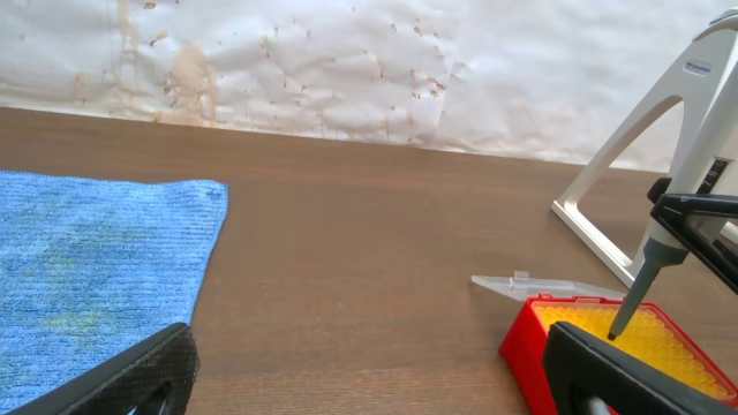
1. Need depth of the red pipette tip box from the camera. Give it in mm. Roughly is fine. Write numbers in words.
Two hundred seventy-nine millimetres
